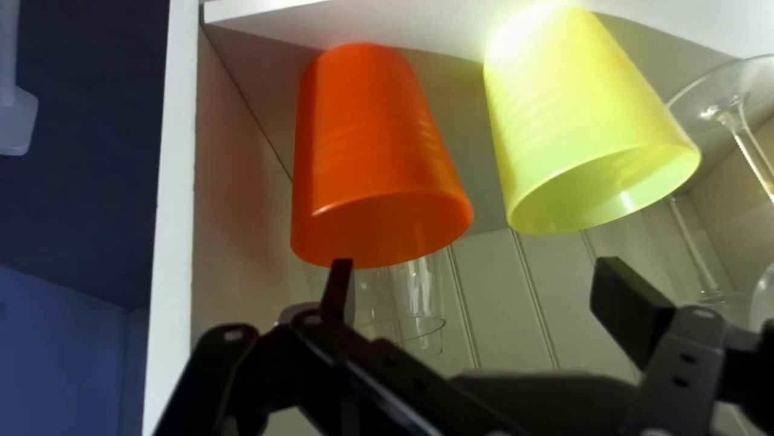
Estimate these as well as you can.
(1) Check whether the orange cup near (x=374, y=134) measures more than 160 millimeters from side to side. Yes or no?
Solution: no
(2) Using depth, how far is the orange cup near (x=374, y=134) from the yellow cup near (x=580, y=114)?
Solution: Taking depth into account, the orange cup near (x=374, y=134) and the yellow cup near (x=580, y=114) are 78 millimeters apart.
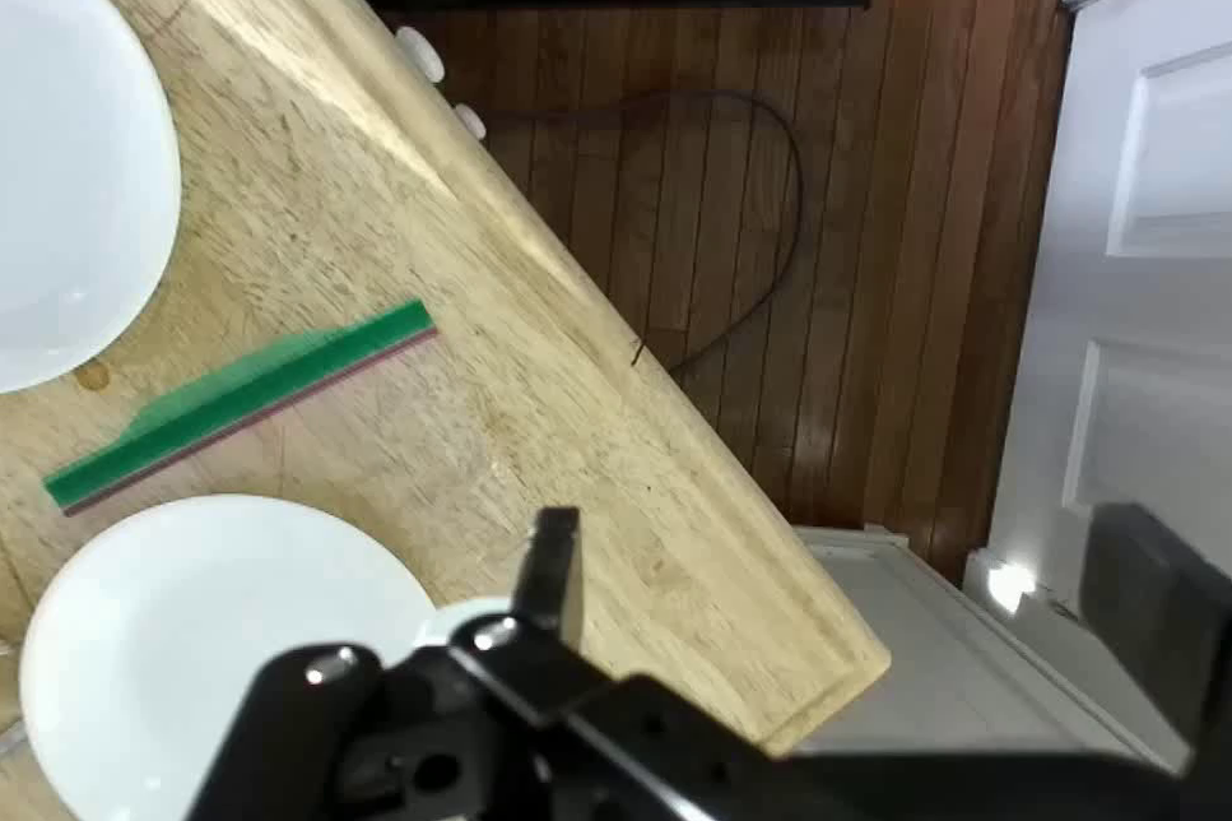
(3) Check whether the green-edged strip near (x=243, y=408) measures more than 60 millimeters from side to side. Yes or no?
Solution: no
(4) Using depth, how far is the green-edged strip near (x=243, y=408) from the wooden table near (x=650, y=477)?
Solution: Taking depth into account, the green-edged strip near (x=243, y=408) and the wooden table near (x=650, y=477) are 171 millimeters apart.
